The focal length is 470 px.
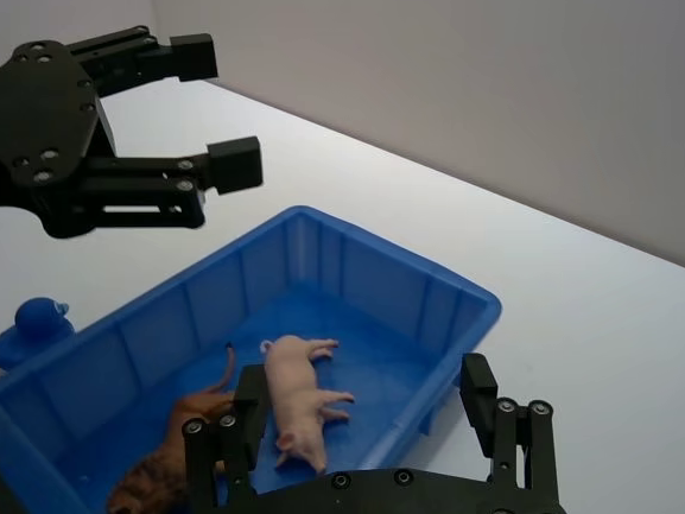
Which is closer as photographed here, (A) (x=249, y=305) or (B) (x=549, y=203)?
(A) (x=249, y=305)

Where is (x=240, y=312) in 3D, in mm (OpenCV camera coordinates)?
(-78, 43, 360)

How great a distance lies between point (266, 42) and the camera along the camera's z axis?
68.9cm

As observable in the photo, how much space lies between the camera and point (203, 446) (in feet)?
0.463

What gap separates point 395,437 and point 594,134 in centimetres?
38.8

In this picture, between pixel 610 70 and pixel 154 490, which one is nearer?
pixel 154 490

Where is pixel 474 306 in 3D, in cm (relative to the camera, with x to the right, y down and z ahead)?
(8.6, 3.3, 30.6)

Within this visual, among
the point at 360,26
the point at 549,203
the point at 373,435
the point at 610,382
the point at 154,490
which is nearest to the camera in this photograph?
the point at 154,490

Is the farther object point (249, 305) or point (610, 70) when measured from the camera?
point (610, 70)

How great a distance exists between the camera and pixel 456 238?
0.477 m

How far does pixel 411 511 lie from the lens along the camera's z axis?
10.3 cm

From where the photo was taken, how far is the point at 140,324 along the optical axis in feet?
0.945

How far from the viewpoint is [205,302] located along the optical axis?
0.326m

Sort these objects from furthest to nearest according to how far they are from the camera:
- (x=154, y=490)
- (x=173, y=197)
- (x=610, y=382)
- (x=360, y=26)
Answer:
(x=360, y=26) > (x=610, y=382) > (x=154, y=490) > (x=173, y=197)

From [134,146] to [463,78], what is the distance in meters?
0.422

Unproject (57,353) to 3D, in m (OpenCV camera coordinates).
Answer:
(-0.154, 0.052, 0.254)

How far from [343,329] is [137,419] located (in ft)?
0.509

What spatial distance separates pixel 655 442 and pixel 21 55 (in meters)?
0.409

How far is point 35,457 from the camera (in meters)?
0.206

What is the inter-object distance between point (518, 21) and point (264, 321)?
38.0 cm

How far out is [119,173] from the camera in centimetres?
15.8

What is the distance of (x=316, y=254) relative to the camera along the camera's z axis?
0.383 m

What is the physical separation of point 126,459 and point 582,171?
1.580ft
